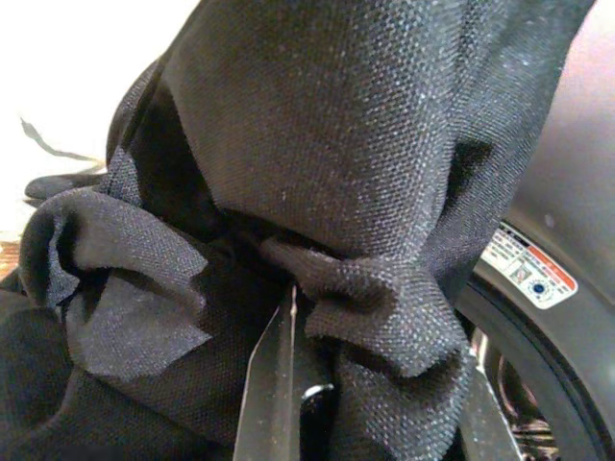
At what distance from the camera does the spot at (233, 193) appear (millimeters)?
88 mm
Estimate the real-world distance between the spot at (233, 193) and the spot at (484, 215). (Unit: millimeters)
62 mm
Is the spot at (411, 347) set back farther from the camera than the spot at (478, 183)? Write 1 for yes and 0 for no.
0
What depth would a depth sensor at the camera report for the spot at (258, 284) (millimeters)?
112 mm
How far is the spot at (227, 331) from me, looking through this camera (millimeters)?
106 mm
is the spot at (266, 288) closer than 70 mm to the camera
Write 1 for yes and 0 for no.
0
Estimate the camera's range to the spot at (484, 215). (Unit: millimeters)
94 mm
